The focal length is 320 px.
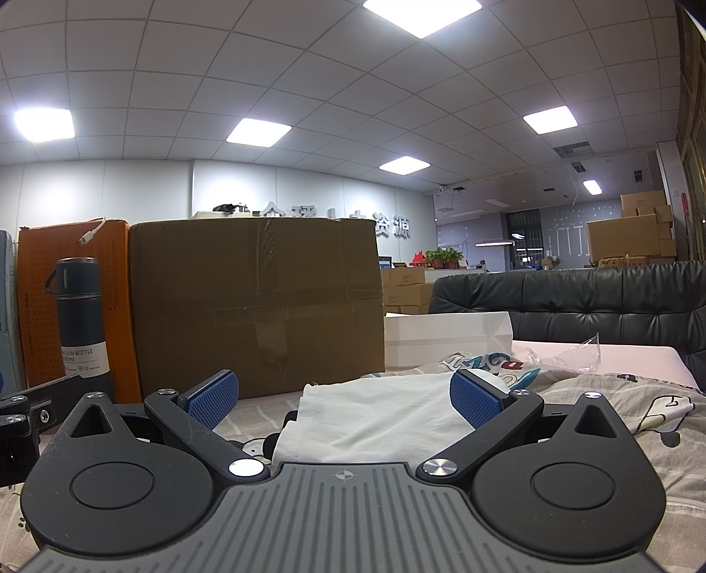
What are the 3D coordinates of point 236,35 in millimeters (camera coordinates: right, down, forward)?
(-761, -1857, 1720)

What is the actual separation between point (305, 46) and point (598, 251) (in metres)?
2.45

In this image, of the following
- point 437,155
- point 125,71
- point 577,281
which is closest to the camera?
point 577,281

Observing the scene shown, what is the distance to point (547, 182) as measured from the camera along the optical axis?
4736mm

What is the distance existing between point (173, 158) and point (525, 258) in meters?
5.84

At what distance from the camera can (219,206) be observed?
348.8 centimetres

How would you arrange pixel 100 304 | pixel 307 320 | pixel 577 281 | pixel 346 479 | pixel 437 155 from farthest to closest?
pixel 437 155 > pixel 577 281 > pixel 307 320 > pixel 100 304 > pixel 346 479

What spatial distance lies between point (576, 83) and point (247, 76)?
10.162 ft

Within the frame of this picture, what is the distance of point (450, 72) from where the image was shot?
7.703ft

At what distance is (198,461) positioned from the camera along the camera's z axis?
0.183 feet

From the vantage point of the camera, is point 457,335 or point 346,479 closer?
point 346,479

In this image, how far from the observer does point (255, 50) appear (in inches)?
76.46

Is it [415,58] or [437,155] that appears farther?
[437,155]

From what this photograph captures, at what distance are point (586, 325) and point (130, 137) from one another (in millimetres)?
4143

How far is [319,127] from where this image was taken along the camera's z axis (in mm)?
3353

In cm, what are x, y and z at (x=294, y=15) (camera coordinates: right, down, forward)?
(-33.3, -189.4, 161.5)

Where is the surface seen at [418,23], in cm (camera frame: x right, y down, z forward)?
(51.3, -186.9, 165.0)

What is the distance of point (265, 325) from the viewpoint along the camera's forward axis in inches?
19.75

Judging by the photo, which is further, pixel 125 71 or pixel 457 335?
pixel 125 71

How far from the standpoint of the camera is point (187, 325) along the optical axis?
44.8 cm

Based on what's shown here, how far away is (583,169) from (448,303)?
4.38 meters

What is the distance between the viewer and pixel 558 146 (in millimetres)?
3545

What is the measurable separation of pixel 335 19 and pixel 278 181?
2.71 meters
